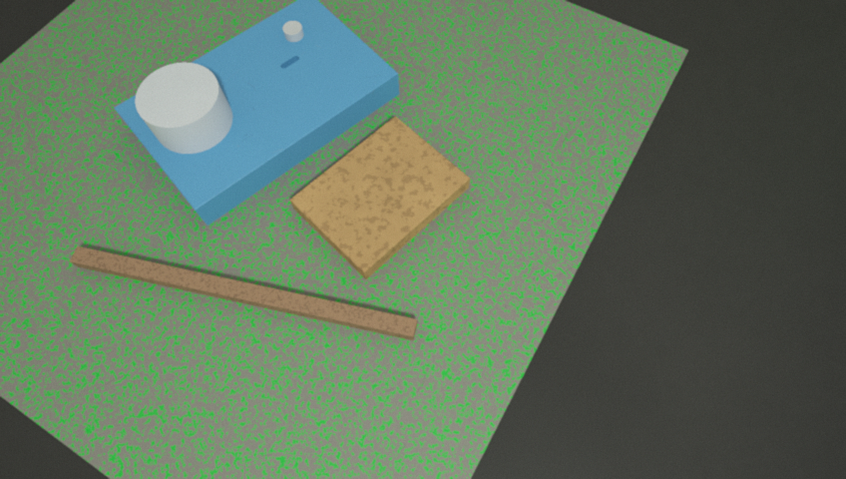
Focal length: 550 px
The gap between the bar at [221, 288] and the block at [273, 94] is 3.5 cm.
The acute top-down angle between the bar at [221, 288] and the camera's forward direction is 77 deg.
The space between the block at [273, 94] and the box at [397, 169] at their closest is 2.1 cm.
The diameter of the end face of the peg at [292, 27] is 1.4 cm.
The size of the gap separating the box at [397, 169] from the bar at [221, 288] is 2.0 cm.
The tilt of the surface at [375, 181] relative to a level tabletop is 0 deg.
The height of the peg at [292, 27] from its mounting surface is 0.7 cm.
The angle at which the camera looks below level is 65 deg.
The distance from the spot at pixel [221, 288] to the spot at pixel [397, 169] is 13.3 cm.
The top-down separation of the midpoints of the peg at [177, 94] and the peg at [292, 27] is 9.8 cm.
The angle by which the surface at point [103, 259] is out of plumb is 90 deg.
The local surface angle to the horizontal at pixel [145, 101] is 0 deg.
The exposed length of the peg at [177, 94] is 2.8 cm.
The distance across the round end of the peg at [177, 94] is 5.1 cm.
